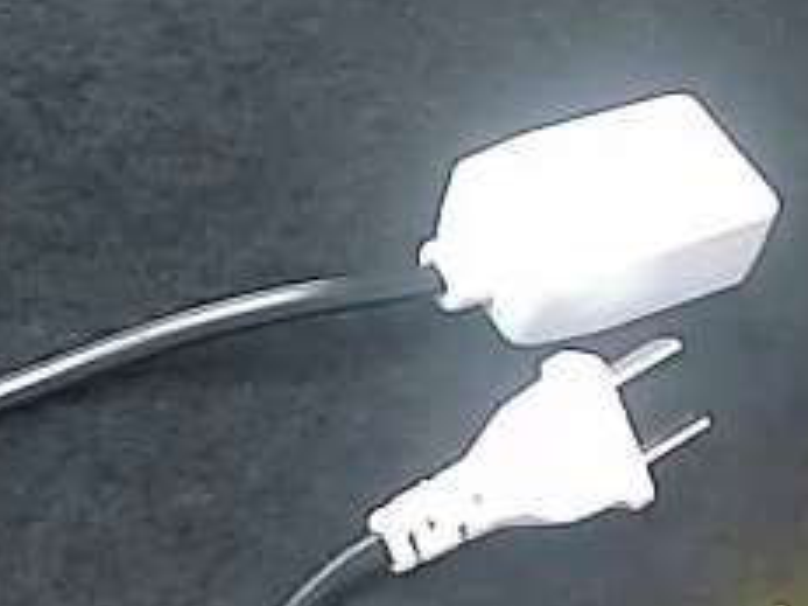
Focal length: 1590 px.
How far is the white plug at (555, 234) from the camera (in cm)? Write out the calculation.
Actual size ≈ 5.3 cm
Edge pixels: (440, 273), (752, 169)
Apparent size = √((752 − 440)² + (273 − 169)²) = 329 px
Distance = focal length × actual size / apparent size = 1590 × 5.3 / 329 = 25.6 cm
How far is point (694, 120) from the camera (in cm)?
25.3
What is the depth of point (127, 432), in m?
0.214
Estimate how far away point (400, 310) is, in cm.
23.9
